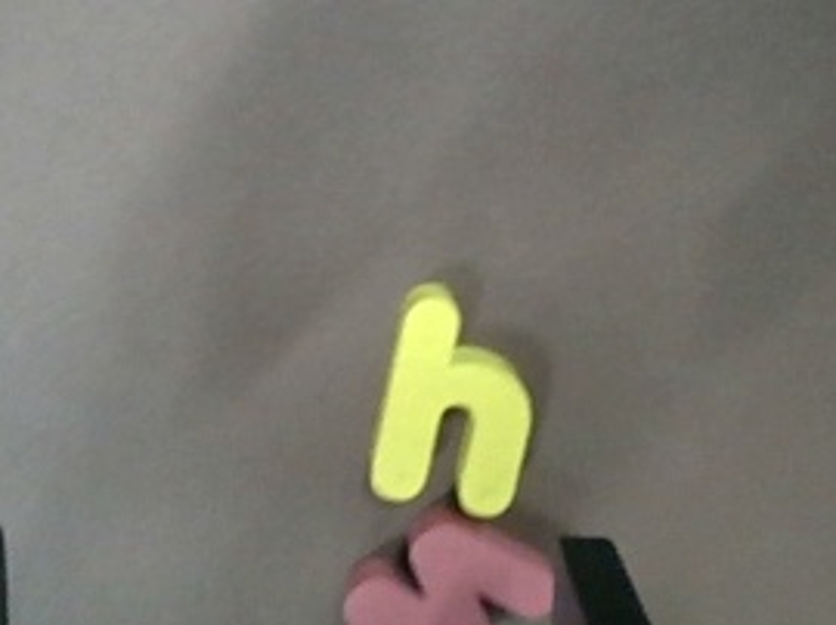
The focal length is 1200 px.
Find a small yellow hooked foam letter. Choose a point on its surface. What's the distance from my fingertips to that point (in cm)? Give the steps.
Where the fingertips would meet: pixel (278, 615), depth ≈ 16.4 cm
Small yellow hooked foam letter: pixel (444, 372), depth ≈ 18.8 cm
Forward = object depth - fingertip depth = 18.8 - 16.4 = 2.4 cm
Right of the fingertips ≈ 2.5 cm
Down from the fingertips ≈ -2.9 cm
Straight-line distance = sqrt(forward^2 + right^2 + down^2) = sqrt(2.4^2 + 2.5^2 + (-2.9)^2) = 4.5 cm
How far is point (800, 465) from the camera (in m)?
0.20
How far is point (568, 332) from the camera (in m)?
0.20
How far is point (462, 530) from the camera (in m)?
0.19
